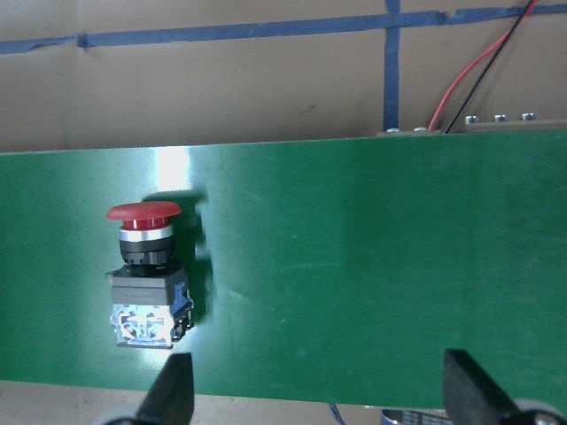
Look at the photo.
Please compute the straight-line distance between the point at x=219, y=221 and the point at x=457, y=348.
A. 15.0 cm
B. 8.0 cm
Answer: A.
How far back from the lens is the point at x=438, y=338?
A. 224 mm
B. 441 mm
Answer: A.
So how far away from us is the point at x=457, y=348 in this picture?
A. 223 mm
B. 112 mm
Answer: A.
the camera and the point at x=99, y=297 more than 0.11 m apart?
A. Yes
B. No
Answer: A.
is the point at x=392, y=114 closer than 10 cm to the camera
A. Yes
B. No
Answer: B.
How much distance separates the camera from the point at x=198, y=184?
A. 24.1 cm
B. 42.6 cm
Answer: A.
